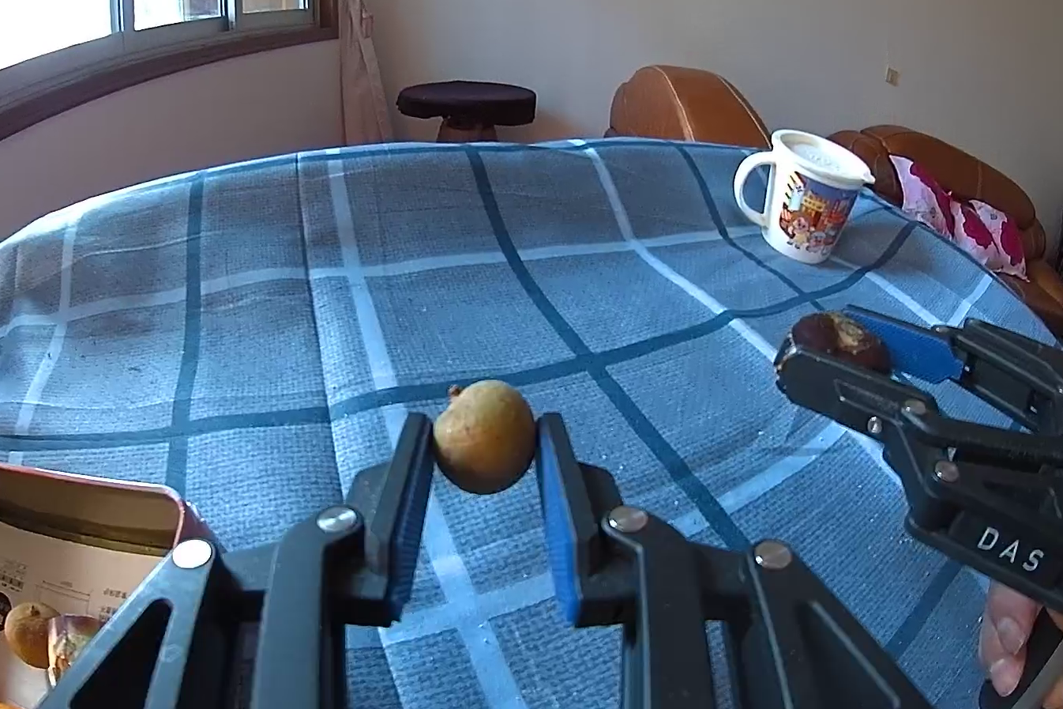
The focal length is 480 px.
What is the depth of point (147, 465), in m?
0.168
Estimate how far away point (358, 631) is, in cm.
12.6
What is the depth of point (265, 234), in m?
0.288
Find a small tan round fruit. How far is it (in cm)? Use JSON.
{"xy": [486, 429], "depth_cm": 10.6}
